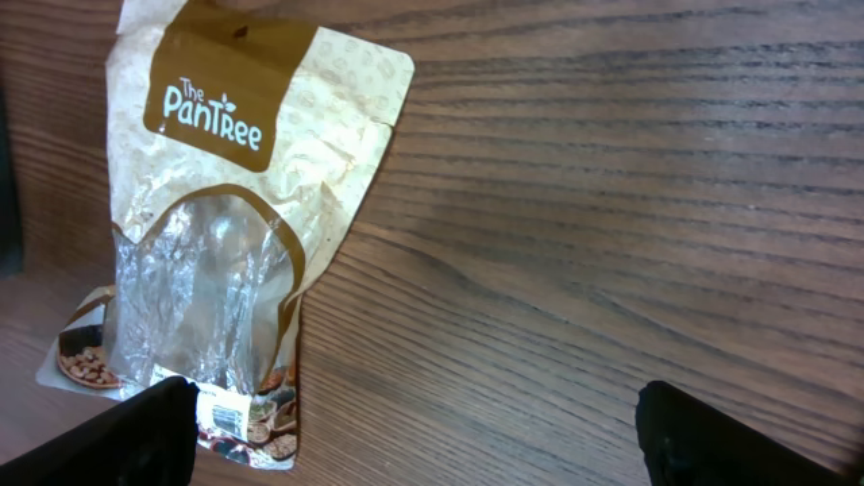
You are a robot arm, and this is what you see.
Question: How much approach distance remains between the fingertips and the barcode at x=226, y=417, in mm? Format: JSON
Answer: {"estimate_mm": 85}

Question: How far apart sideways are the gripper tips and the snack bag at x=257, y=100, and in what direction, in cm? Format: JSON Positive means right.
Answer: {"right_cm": -7.0}

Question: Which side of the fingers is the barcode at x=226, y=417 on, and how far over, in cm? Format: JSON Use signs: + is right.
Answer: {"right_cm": -9.9}

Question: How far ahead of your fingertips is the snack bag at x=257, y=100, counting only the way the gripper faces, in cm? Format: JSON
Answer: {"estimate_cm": 11.1}

